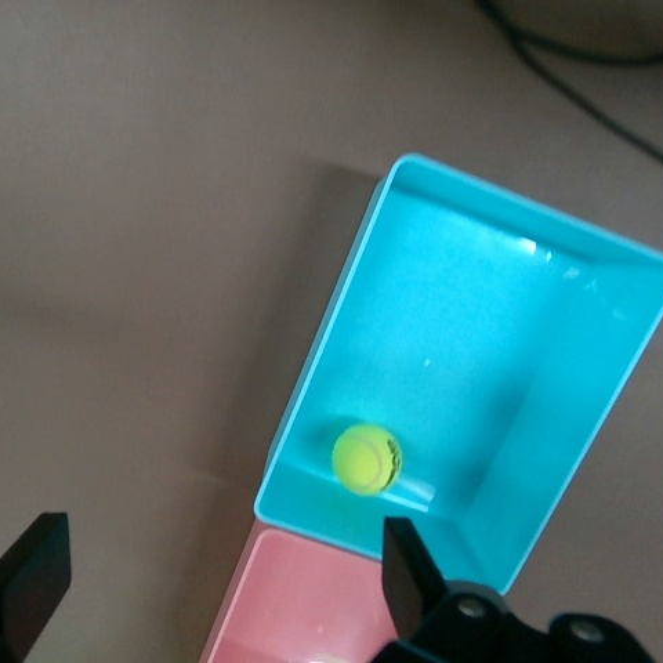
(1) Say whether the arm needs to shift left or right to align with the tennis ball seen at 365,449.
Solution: Right
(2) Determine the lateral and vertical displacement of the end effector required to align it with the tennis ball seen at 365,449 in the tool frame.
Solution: Right by 106 mm, down by 85 mm
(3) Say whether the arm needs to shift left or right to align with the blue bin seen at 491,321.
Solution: Right
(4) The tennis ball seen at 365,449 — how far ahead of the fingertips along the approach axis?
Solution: 321 mm
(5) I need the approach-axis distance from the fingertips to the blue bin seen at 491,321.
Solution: 355 mm
